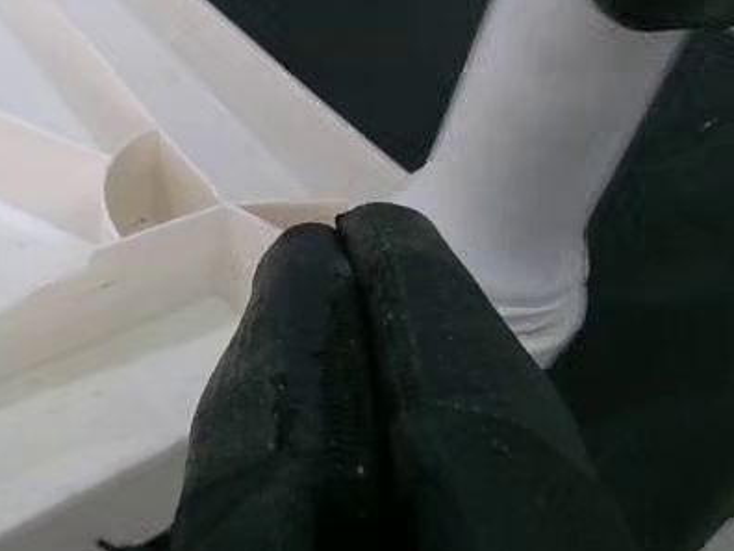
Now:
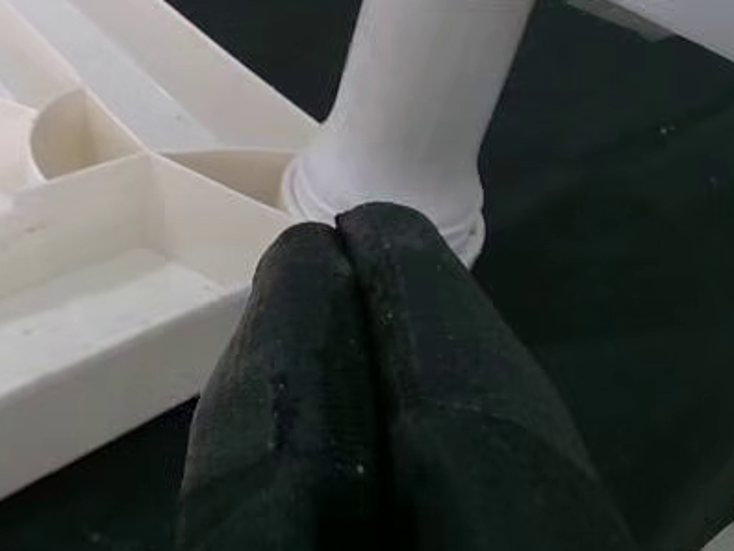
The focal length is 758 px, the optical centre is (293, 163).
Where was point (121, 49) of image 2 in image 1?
[191, 75]
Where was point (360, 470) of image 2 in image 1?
on the gripper
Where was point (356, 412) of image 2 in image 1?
on the gripper
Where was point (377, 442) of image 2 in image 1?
on the gripper
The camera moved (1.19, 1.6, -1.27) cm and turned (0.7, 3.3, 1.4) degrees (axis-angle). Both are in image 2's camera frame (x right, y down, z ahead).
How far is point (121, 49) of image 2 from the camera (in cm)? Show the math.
In image 1: (191, 75)
Lens distortion: small
With the camera's turn undone = (191, 75) rotated by (-0.7, -3.3, -1.4) degrees = (144, 87)
Disparity in y = 87 − 49 = 38 px
Pixels from centre = 87 − 163 = -76 px
Depth = (focal length × move down − pixels from centre × move ahead) / disparity = (758 × 1.6 − (-76) × (-1.27)) / 38 = (1212.8 − 96.52) / 38 = 1116.28 / 38 = 29.4 cm
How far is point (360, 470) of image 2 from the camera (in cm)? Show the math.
In image 1: it moves with the camera, so can't triangulate
Depth by eye ≈ 5.9 cm
